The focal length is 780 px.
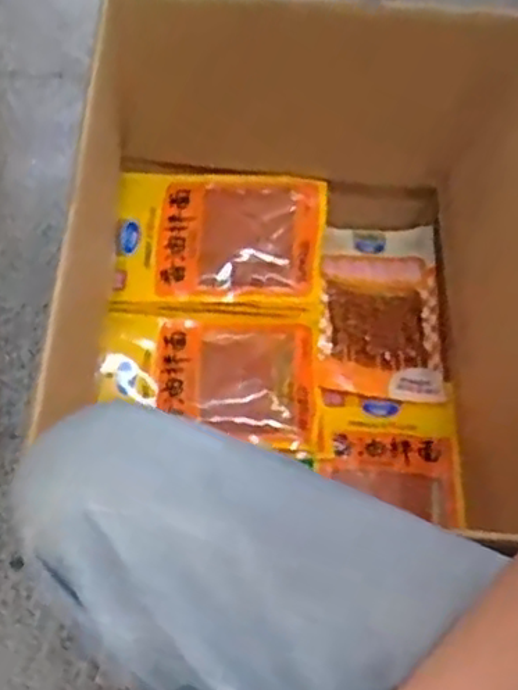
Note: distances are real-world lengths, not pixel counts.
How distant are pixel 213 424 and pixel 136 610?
1.778 ft

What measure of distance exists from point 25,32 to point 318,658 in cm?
109.5

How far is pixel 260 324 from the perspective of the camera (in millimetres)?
968

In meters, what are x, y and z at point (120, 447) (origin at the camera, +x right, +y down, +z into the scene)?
(-0.072, 0.053, 0.393)

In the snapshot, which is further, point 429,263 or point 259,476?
point 429,263

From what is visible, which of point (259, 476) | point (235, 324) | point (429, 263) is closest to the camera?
point (259, 476)

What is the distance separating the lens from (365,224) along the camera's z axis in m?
1.07

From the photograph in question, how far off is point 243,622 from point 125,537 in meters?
0.07

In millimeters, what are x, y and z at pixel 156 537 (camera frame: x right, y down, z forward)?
(-53, 99, 387)

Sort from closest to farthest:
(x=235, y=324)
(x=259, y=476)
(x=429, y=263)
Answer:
1. (x=259, y=476)
2. (x=235, y=324)
3. (x=429, y=263)

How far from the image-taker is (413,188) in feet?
3.31

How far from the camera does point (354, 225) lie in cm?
107.0

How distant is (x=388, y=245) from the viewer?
3.604 feet

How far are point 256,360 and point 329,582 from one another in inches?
22.50

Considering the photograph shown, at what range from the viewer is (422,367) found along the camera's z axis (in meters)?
1.00

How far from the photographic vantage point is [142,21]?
0.81 meters

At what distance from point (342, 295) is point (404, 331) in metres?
0.09

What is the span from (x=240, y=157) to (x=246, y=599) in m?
0.68

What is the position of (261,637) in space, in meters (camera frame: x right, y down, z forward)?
(0.001, 0.151, 0.389)

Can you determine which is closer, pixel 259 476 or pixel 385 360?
pixel 259 476

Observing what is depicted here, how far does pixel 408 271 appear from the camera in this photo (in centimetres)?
106.6

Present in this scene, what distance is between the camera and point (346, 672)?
0.40 m
